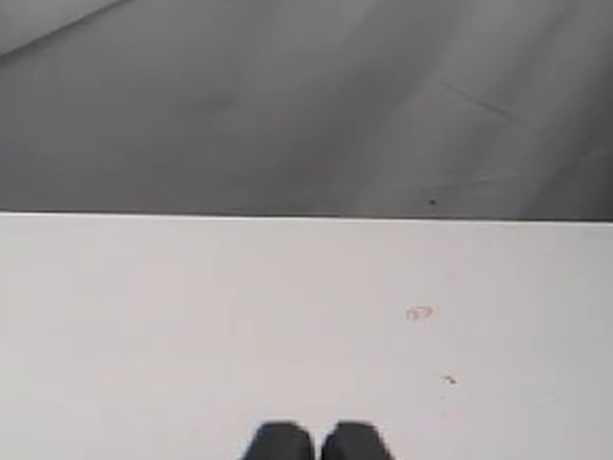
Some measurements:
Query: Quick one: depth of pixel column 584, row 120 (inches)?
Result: 38.5 in.
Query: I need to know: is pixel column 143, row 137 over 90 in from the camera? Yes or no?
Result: No.
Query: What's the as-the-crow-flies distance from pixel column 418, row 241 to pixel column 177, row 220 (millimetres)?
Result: 169 mm.
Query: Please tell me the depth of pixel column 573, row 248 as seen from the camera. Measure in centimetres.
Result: 68.8 cm.
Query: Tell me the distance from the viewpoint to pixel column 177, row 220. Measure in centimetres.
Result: 73.2 cm.
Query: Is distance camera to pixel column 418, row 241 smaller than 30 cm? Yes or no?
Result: No.
